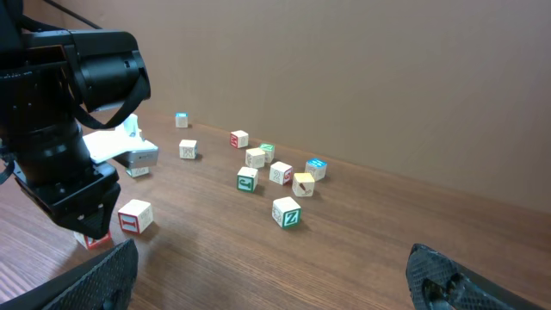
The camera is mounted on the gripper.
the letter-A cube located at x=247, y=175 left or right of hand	Left.
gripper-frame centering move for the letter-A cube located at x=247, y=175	Left 2 inches, down 6 inches.
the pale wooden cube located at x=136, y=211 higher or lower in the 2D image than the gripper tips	Higher.
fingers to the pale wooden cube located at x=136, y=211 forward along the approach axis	9 inches.
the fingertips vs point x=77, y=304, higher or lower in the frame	Higher.
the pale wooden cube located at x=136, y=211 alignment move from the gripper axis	Left 7 inches, down 6 inches.
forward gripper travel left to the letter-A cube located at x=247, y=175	13 inches.
